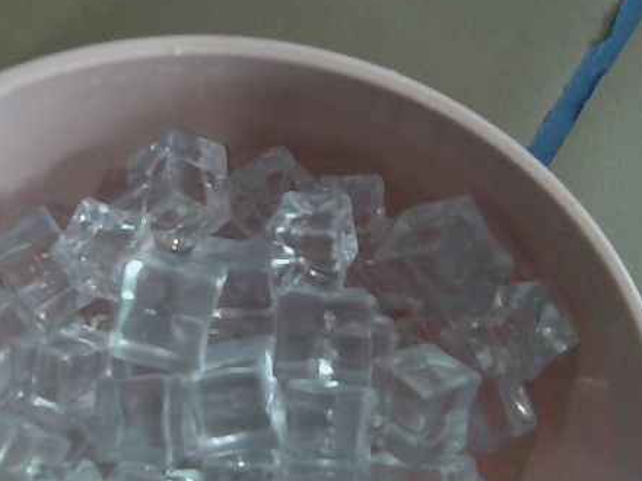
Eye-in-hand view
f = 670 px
The surface at 385,115 has a depth from the camera of 14 centimetres.
The surface at 441,417 has a depth from the camera of 18 centimetres.
The surface at 527,206 has a depth from the camera of 15 centimetres.
The surface at 355,133 has a depth from the camera of 16 centimetres.
The surface at 41,242 has a depth from the camera of 18 centimetres.
The surface at 383,432 has a depth from the camera of 18 centimetres.
The real-world distance between the surface at 527,206 and the surface at 383,432 is approximately 7 centimetres.
